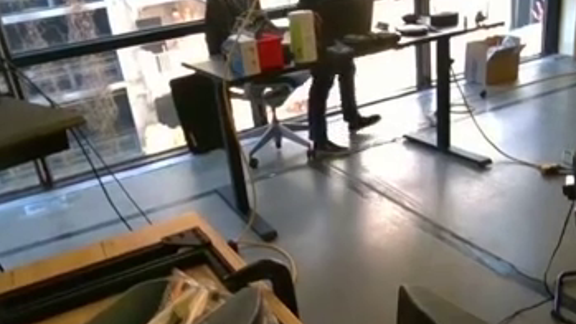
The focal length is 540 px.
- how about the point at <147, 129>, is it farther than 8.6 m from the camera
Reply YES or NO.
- NO
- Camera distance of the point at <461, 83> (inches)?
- 181.5 in
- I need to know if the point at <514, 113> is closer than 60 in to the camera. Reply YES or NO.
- NO
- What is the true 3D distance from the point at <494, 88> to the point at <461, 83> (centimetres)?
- 27.4 cm
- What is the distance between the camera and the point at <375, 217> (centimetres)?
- 268.7 cm
